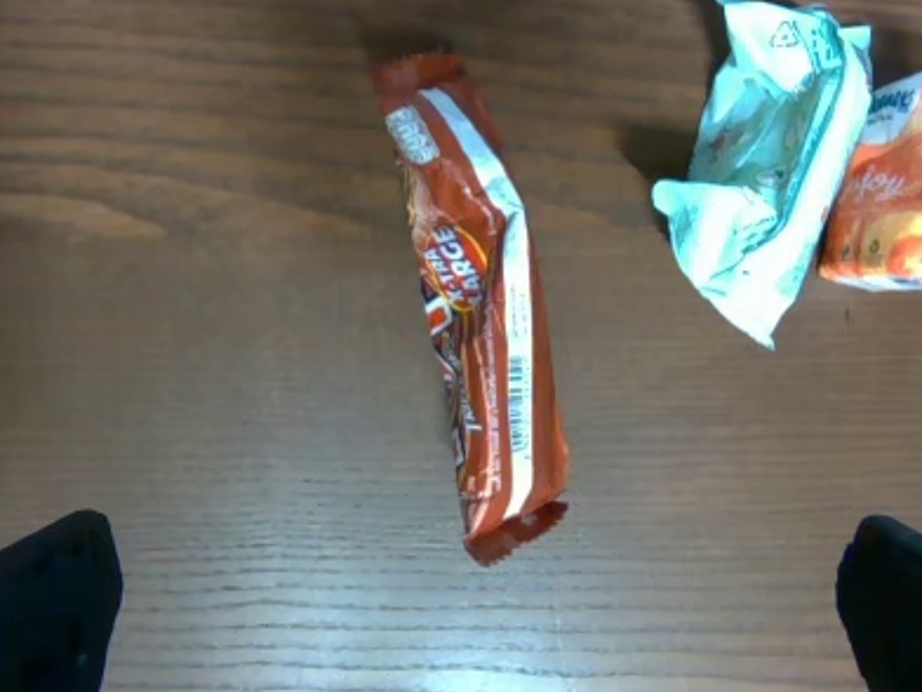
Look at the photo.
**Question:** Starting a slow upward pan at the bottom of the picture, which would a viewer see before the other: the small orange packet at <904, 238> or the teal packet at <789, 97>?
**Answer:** The small orange packet

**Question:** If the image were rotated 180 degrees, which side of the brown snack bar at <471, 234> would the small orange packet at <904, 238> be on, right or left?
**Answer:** Left

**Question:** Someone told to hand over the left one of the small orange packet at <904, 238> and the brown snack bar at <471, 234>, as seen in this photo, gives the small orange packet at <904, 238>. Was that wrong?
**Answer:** Yes

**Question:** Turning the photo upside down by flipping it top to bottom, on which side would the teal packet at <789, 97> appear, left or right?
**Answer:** Right

